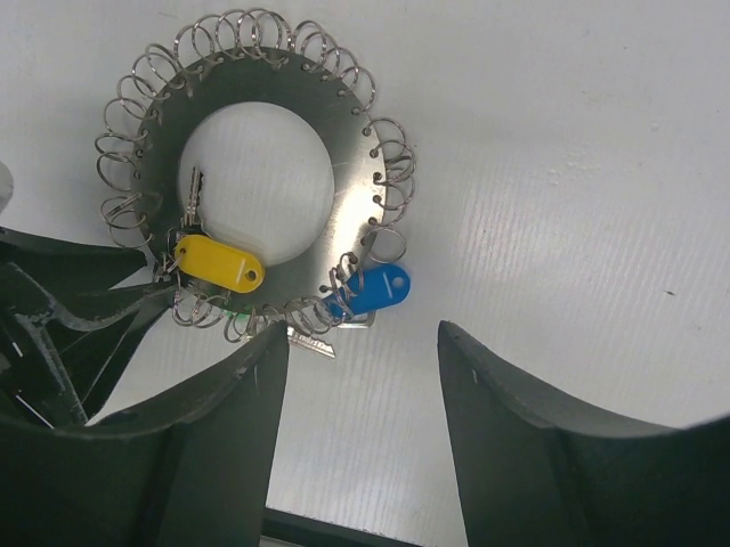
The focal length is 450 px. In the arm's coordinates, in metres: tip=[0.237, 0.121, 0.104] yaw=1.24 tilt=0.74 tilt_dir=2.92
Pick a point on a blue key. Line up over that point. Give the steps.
Blue key: pixel (386, 290)
Spot straight below the gripper: (381, 282)
Gap right in the image ≈ 0.003 m
Gap up in the image ≈ -0.004 m
Image right, in the arm's axes = (cos(yaw), sin(yaw)) = (cos(1.24), sin(1.24)) = (0.325, 0.946)
Image up, in the arm's axes = (-sin(yaw), cos(yaw)) = (-0.946, 0.325)
Move = gap right × image right + gap up × image up = 0.003 × (0.325, 0.946) + (-0.004) × (-0.946, 0.325) = (0.005, 0.002) m
Goal = tip + move = (0.237, 0.121) + (0.005, 0.002) = (0.242, 0.123) m
Distance to move = √(0.005² + 0.002²) = 0.005 m
Lined up already (within 0.02 m)? 0.005 < 0.02, so yes
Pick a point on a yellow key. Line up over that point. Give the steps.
Yellow key: pixel (213, 262)
Spot straight below the gripper: (381, 282)
Gap right in the image ≈ -0.091 m
Gap up in the image ≈ 0.011 m
Image right, in the arm's axes = (cos(yaw), sin(yaw)) = (cos(1.24), sin(1.24)) = (0.325, 0.946)
Image up, in the arm's axes = (-sin(yaw), cos(yaw)) = (-0.946, 0.325)
Move = gap right × image right + gap up × image up = -0.091 × (0.325, 0.946) + 0.011 × (-0.946, 0.325) = (-0.040, -0.083) m
Goal = tip + move = (0.237, 0.121) + (-0.040, -0.083) = (0.197, 0.038) m
Distance to move = √((-0.040)² + (-0.083)²) = 0.092 m
Lined up already (within 0.02 m)? 0.092 ≥ 0.02, so no
